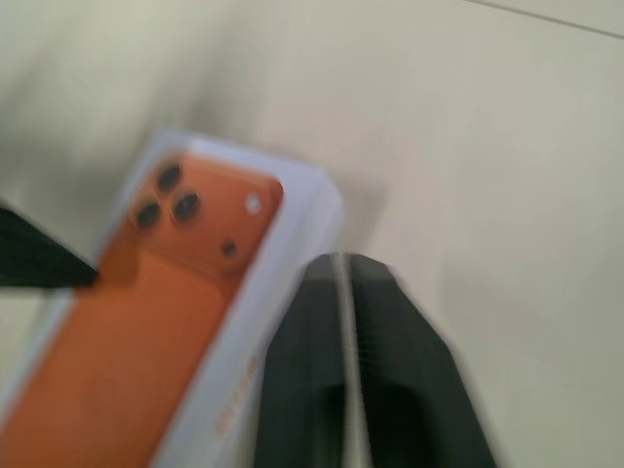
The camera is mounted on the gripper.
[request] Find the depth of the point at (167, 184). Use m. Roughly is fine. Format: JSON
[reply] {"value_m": 0.16}
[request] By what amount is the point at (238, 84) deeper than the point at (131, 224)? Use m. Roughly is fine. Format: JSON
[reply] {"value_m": 0.07}
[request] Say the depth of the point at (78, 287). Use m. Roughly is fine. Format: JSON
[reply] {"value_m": 0.13}
